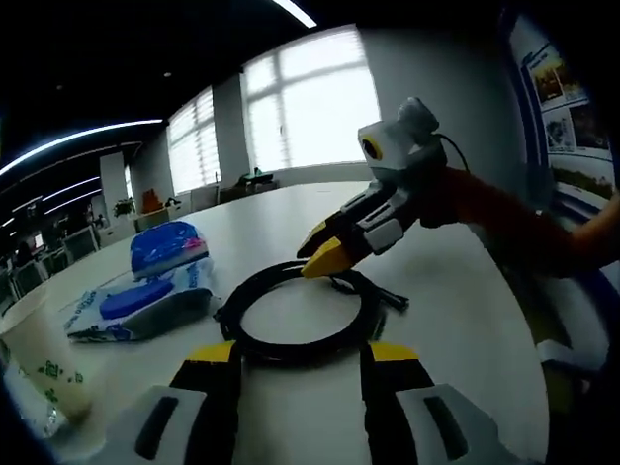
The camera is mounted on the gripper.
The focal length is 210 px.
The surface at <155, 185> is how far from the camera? The surface at <155, 185> sits 413.5 centimeters from the camera.
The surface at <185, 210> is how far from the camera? The surface at <185, 210> sits 276.6 centimeters from the camera.
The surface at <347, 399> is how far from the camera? The surface at <347, 399> sits 9.0 centimeters from the camera.
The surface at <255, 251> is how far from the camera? The surface at <255, 251> sits 33.0 centimeters from the camera.
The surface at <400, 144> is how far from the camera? The surface at <400, 144> sits 15.9 centimeters from the camera.
